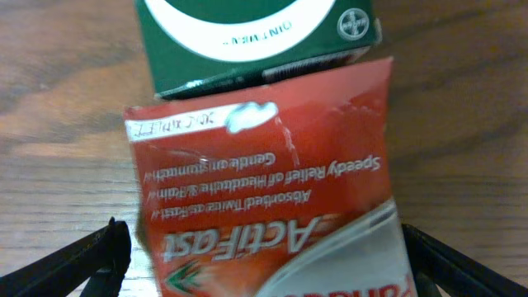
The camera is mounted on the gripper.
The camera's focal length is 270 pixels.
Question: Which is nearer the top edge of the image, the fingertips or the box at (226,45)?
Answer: the box at (226,45)

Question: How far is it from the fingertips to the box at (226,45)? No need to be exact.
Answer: 0.07 m

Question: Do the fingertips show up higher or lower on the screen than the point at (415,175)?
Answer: lower

